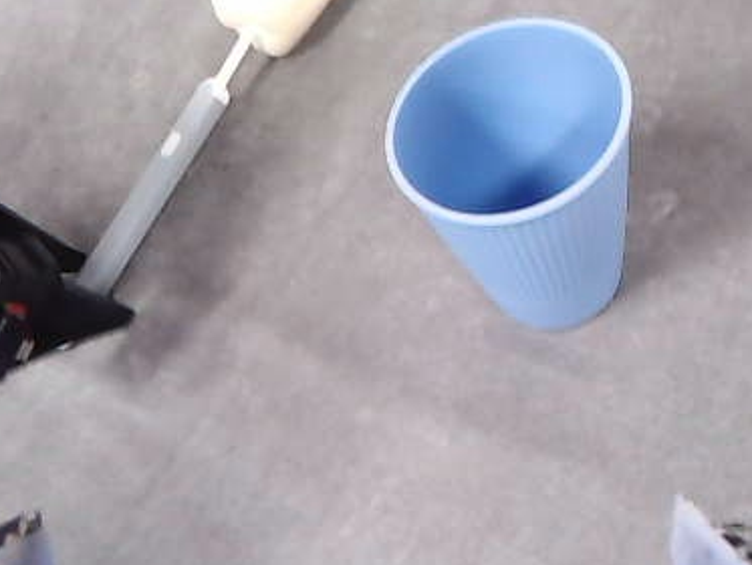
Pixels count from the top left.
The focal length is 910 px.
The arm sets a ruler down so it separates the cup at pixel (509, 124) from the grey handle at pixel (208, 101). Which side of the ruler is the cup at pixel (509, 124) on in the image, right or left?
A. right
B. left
A
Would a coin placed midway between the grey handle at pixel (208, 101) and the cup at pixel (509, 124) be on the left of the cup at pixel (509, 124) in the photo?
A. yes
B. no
A
